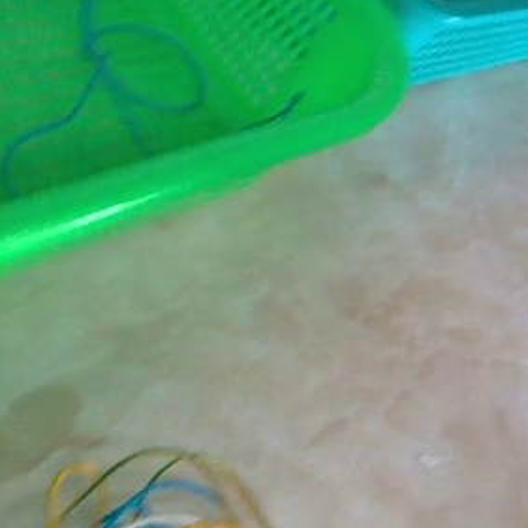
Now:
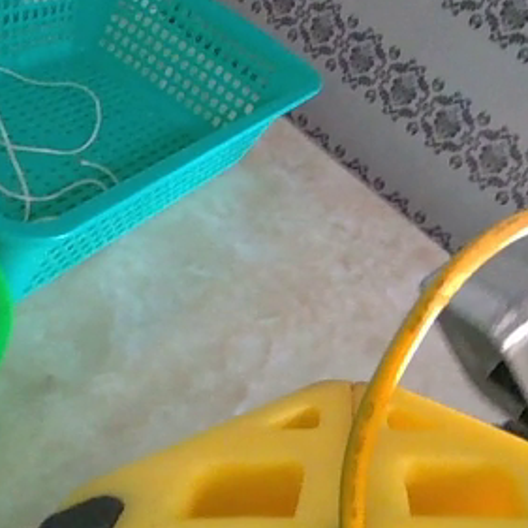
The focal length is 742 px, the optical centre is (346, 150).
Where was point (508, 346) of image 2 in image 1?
moved
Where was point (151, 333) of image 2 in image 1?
[476, 171]
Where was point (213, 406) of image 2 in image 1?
[527, 261]
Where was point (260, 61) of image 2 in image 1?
out of view
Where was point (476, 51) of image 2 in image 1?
out of view
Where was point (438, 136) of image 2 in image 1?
out of view
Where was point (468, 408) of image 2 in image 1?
out of view
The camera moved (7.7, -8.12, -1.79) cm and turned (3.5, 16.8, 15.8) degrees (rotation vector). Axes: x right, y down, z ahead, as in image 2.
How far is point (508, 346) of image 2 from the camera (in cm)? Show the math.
Match in image 1: it moved, so can't triangulate
Estimated depth ≈ 16.5 cm
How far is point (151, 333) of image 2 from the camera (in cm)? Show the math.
Match in image 1: (476, 171)
Lens distortion: small
Corrected for the turn = (476, 171) rotated by (-3.5, -16.8, -15.8) degrees = (267, 210)
Parallax in y = 210 - 333 = -123 px
Pixels from centre = 210 - 150 = 60 px
Depth = (focal length × move down - pixels from centre × move ahead) / parallax = (742 × (-8.12) - 60 × (-1.79)) / (-123) = (-6025.04 - (-107.4)) / (-123) = -5917.64 / (-123) = 48.1 cm
